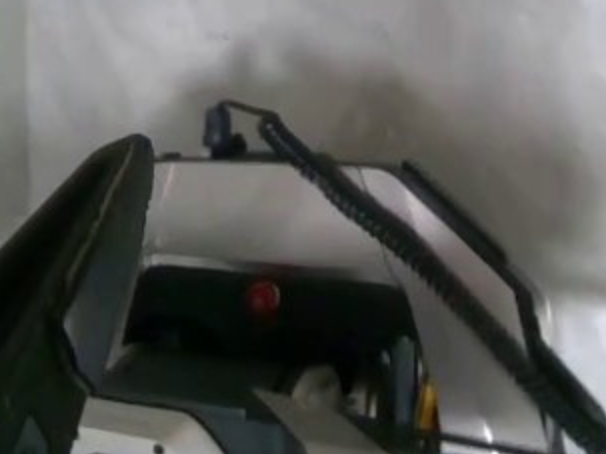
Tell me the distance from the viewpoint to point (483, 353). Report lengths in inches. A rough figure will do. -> 21
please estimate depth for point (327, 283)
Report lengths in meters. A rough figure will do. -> 0.55
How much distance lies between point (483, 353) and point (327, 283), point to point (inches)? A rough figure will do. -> 5
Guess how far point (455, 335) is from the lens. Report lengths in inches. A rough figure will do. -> 21
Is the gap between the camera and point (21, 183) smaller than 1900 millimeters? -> Yes.
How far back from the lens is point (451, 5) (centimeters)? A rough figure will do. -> 72
